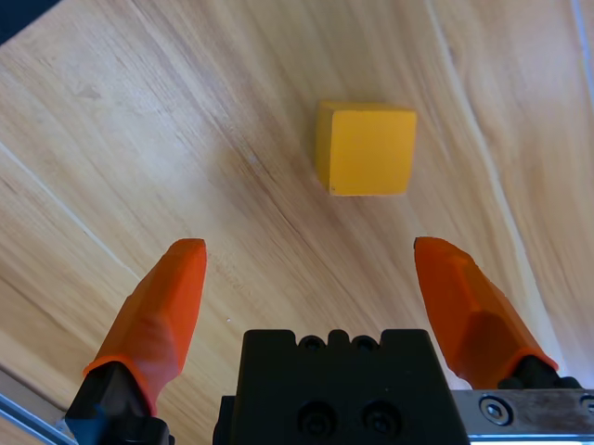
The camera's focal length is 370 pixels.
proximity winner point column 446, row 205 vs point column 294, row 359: Point column 294, row 359.
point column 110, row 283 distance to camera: 22.1 cm.
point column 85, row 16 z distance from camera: 16.3 cm.
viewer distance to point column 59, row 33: 16.4 cm.
